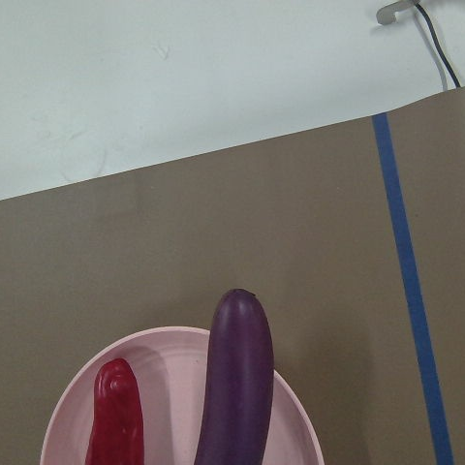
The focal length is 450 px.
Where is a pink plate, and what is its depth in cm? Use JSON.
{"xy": [166, 357], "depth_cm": 32.1}
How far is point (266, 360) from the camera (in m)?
0.255
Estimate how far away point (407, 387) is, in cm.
28.8
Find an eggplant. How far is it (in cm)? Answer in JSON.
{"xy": [239, 365], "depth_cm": 25.0}
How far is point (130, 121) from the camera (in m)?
0.481
